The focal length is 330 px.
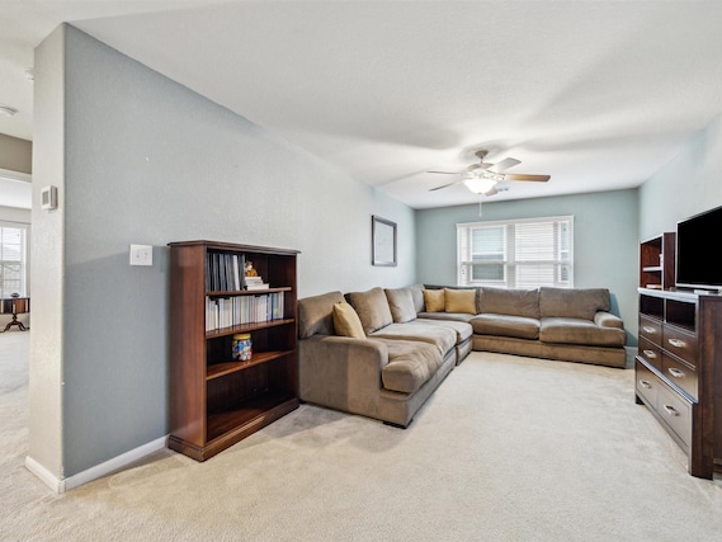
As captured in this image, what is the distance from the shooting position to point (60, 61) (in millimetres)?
1663

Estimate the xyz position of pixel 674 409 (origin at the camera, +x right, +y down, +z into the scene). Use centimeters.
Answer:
(200, 88, 220)

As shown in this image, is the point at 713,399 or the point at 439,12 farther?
the point at 713,399

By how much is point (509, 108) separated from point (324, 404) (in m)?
2.76

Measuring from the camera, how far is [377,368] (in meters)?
2.55

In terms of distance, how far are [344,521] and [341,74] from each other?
8.08 feet

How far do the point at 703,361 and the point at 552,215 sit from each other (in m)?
4.02

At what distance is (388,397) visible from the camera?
248 cm

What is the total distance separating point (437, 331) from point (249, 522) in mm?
2618

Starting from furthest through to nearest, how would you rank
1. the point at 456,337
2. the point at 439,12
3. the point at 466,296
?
the point at 466,296 → the point at 456,337 → the point at 439,12

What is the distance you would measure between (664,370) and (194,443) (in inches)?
127

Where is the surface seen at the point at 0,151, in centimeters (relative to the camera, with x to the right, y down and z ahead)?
(-305, -101, 269)

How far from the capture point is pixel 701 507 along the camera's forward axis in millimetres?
1672

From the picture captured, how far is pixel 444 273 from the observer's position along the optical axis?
632 centimetres

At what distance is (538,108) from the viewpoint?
256 cm

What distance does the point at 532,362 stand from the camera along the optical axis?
4.27 m

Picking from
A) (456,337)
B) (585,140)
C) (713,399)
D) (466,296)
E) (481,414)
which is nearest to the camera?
(713,399)

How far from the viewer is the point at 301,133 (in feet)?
9.88

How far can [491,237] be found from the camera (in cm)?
601

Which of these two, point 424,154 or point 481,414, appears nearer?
point 481,414

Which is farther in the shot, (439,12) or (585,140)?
(585,140)

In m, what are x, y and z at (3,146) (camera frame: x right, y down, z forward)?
(-3.03, -1.05, 2.70)

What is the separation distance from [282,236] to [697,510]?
314cm
